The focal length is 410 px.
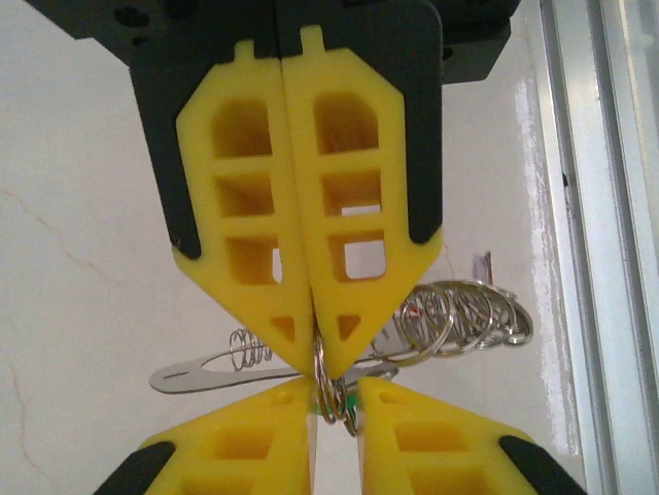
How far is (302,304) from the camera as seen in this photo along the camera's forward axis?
0.078m

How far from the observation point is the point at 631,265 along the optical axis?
0.257 metres

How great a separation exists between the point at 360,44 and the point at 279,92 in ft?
0.050

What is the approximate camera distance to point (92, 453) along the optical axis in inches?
12.14

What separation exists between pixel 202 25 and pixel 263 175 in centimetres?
2.7

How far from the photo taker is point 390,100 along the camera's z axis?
6.6cm

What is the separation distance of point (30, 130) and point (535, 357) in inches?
17.19

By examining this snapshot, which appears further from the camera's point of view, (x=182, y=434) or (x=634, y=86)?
(x=634, y=86)

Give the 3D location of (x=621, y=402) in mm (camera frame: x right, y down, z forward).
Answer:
(182, 97, 251)

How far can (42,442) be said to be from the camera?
31.6 cm

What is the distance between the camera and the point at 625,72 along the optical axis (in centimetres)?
26.7

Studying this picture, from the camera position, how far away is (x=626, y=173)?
0.262 m

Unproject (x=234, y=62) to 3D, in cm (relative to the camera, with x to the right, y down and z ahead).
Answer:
(-1.6, -3.1, 6.7)

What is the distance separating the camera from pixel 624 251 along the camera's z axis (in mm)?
258

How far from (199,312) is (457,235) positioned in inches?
7.72

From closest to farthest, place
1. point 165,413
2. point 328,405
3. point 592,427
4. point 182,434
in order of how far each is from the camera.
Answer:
1. point 182,434
2. point 328,405
3. point 592,427
4. point 165,413

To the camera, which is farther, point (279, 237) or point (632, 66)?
point (632, 66)
